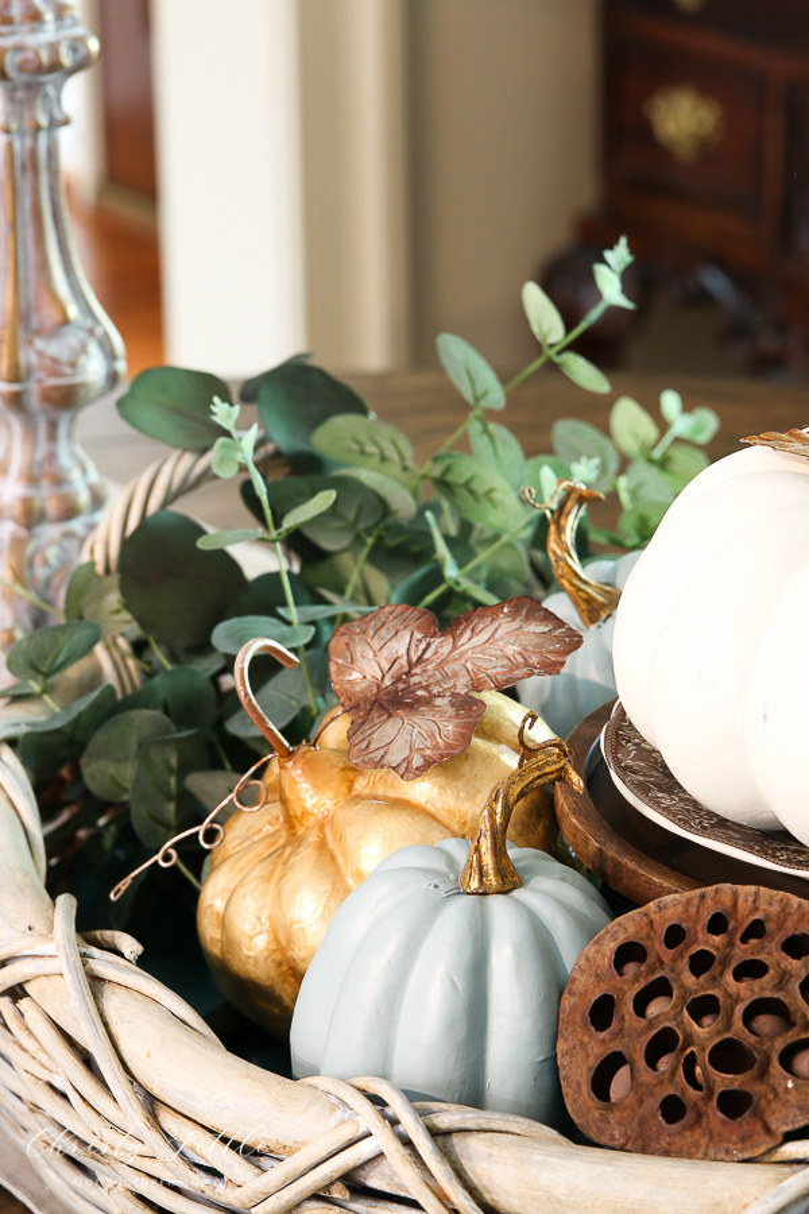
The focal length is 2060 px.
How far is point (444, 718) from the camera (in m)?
0.710
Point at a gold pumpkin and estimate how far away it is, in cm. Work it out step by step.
Location: (340, 849)
Endpoints: (202, 946), (523, 714)
Apparent size = sqrt((523 - 202)^2 + (946 - 714)^2) = 396 px
Real size ≈ 14.1 cm
Depth = focal length * real size / apparent size = 2060 * 14.1 / 396 = 73.3 cm
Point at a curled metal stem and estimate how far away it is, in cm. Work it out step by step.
Location: (502, 807)
Endpoints: (472, 893), (550, 738)
Apparent size = sqrt((550 - 472)^2 + (893 - 738)^2) = 174 px
Real size ≈ 5.7 cm
Depth = focal length * real size / apparent size = 2060 * 5.7 / 174 = 67.5 cm
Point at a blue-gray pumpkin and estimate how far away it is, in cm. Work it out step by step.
Location: (451, 977)
Endpoints: (300, 1077), (588, 882)
Apparent size = sqrt((588 - 300)^2 + (1077 - 882)^2) = 348 px
Real size ≈ 11.2 cm
Depth = focal length * real size / apparent size = 2060 * 11.2 / 348 = 66.3 cm
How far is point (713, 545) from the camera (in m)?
0.689
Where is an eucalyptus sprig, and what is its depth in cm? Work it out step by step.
Location: (270, 532)
Endpoints: (219, 397), (321, 707)
Apparent size = sqrt((321 - 219)^2 + (707 - 397)^2) = 326 px
Real size ≈ 13.0 cm
Depth = focal length * real size / apparent size = 2060 * 13.0 / 326 = 82.1 cm
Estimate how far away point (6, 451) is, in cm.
104.1
